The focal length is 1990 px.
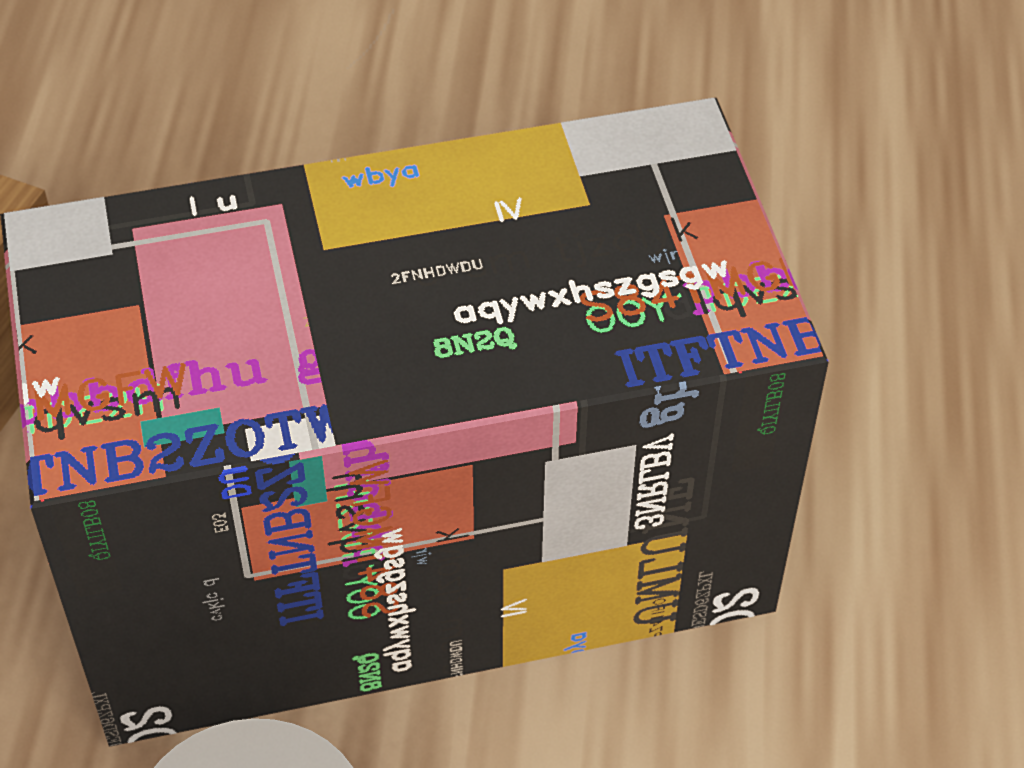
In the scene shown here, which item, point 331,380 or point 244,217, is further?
point 244,217

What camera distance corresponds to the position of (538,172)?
1.157 ft

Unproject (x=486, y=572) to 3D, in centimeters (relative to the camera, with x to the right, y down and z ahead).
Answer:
(-0.5, 3.4, 35.4)

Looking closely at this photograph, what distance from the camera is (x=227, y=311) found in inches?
13.09

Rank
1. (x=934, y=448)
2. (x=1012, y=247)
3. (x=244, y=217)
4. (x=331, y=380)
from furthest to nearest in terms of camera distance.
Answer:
1. (x=1012, y=247)
2. (x=934, y=448)
3. (x=244, y=217)
4. (x=331, y=380)

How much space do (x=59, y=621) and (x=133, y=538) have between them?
0.076 m

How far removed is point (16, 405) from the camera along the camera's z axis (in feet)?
1.375

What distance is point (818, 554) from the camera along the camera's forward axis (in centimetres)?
39.9

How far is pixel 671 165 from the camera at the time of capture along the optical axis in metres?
0.354

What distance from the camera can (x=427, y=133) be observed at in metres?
0.471

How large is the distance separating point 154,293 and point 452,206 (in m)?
0.054

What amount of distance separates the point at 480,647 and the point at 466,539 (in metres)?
0.038

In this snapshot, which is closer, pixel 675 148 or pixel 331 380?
pixel 331 380

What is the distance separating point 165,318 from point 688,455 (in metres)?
0.091

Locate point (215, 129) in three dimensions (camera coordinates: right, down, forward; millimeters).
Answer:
(-70, -60, 472)

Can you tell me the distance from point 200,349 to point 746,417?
0.301 feet

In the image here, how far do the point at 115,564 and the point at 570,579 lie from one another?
84 mm

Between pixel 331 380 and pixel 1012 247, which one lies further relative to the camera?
pixel 1012 247

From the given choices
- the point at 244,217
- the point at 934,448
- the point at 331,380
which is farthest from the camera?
the point at 934,448

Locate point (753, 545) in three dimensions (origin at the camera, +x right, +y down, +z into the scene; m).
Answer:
(0.045, 0.030, 0.368)

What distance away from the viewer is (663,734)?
0.374 m

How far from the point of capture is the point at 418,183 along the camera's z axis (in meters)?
0.351

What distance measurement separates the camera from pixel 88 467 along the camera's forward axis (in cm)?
31.3
